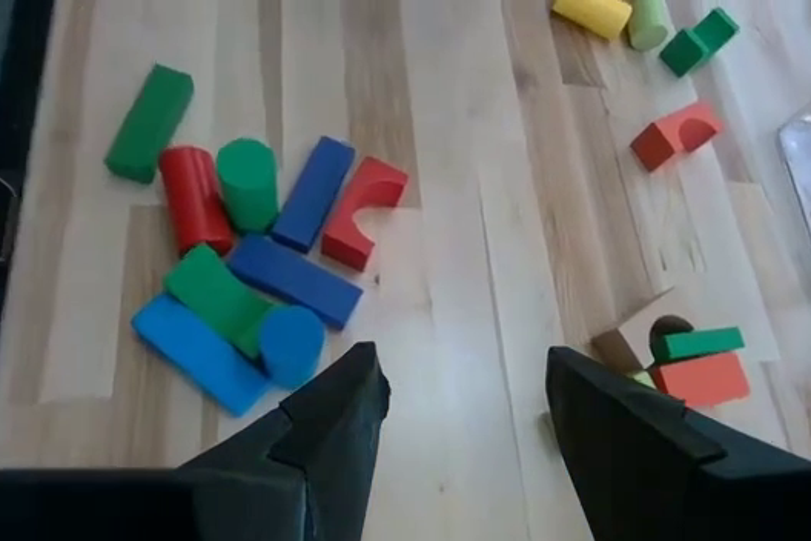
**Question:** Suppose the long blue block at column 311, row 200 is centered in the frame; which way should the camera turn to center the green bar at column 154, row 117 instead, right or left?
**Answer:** left

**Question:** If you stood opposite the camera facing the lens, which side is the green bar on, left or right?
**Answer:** right

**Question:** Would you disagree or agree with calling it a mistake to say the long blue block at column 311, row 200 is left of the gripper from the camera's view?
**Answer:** disagree

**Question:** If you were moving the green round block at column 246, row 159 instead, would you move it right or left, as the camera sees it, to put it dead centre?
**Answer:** right

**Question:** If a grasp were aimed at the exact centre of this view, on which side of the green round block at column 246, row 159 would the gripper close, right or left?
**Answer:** right

